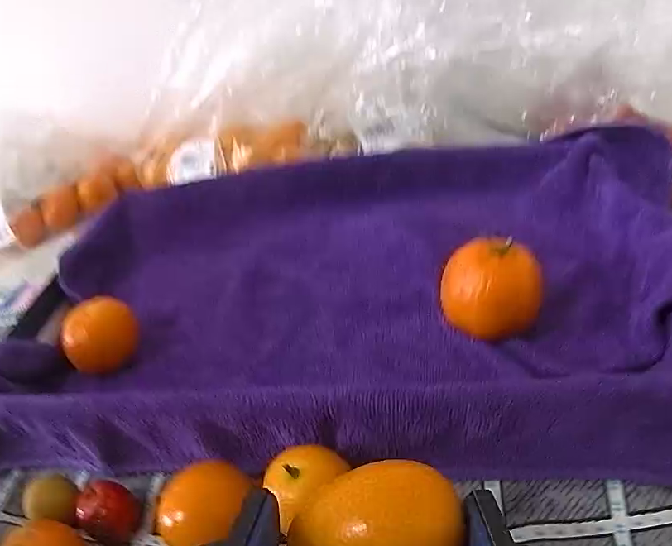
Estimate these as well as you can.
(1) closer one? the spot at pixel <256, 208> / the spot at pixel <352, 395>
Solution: The spot at pixel <352, 395>.
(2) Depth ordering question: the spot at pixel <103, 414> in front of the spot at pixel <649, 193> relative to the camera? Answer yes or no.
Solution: Yes.
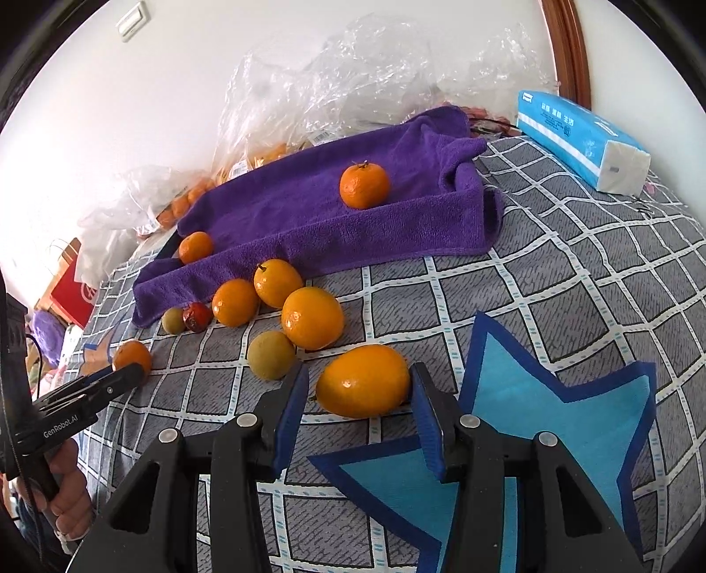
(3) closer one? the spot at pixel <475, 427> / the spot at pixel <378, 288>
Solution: The spot at pixel <475, 427>.
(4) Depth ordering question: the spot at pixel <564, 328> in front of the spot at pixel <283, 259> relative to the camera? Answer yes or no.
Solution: Yes.
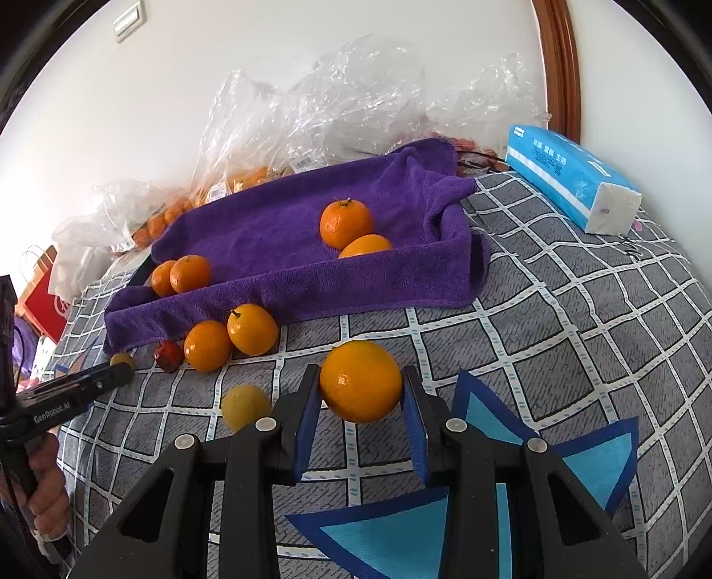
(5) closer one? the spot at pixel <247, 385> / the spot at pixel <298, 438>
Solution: The spot at pixel <298, 438>.
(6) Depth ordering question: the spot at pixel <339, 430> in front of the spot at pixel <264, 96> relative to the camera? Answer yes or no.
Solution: Yes.
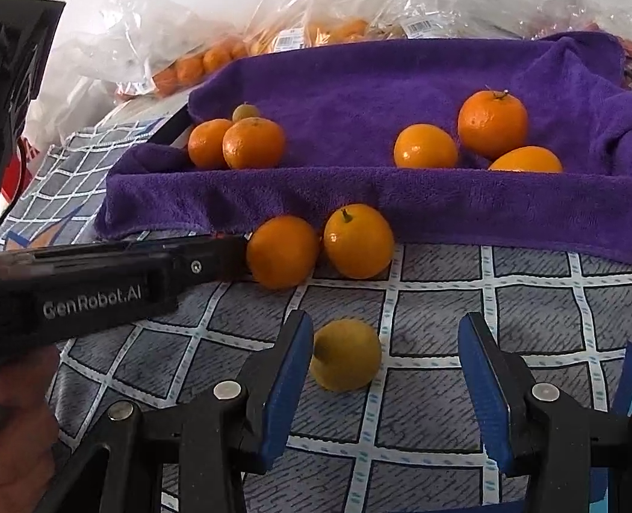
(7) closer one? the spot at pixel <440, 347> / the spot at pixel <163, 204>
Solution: The spot at pixel <440, 347>.
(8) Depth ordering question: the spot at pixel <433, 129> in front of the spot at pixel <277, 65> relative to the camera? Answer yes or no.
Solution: Yes.
